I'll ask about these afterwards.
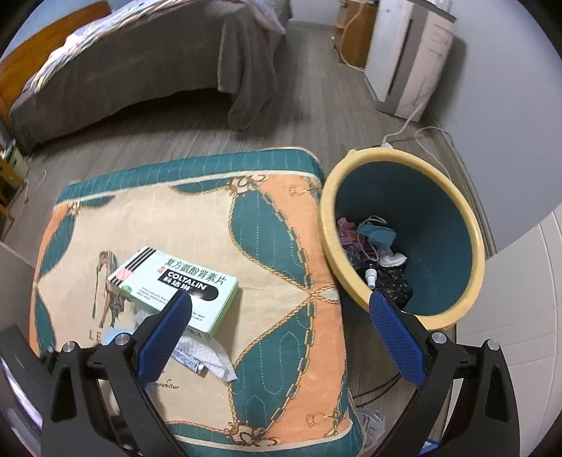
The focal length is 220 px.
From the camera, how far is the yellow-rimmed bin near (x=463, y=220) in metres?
0.256 m
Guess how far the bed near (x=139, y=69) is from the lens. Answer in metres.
0.509 m
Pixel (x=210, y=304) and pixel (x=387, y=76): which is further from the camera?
pixel (x=387, y=76)
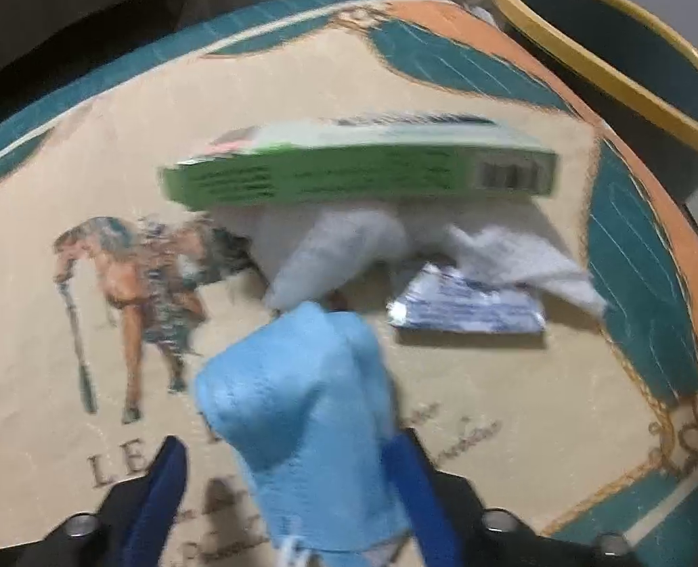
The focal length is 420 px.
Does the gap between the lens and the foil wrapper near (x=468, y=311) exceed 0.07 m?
yes
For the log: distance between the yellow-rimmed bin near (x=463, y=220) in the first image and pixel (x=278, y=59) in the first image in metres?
1.371 m
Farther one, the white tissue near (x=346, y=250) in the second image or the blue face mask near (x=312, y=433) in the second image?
the white tissue
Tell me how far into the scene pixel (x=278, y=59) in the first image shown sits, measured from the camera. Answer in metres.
1.094 m
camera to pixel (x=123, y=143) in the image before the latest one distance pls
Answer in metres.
0.686 m
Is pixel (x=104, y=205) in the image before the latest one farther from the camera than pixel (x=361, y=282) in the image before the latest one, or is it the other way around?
pixel (x=104, y=205) in the image before the latest one
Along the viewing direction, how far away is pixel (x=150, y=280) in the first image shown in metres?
0.184 m
